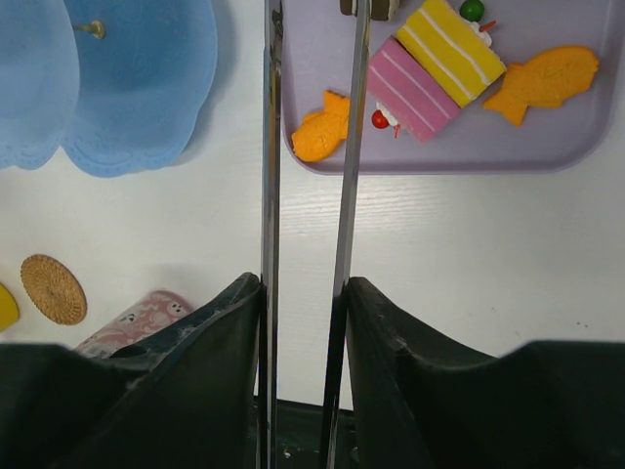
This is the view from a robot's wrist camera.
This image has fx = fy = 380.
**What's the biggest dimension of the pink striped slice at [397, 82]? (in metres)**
The longest visible dimension of the pink striped slice at [397, 82] is 0.064 m.

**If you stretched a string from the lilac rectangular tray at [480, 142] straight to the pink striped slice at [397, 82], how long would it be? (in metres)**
The lilac rectangular tray at [480, 142] and the pink striped slice at [397, 82] are 0.077 m apart.

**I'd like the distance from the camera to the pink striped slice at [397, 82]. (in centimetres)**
The distance from the camera to the pink striped slice at [397, 82] is 24.6 cm.

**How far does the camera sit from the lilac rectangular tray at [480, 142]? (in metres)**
The depth of the lilac rectangular tray at [480, 142] is 0.270 m.

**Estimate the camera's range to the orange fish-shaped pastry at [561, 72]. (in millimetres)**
The depth of the orange fish-shaped pastry at [561, 72] is 226 mm.

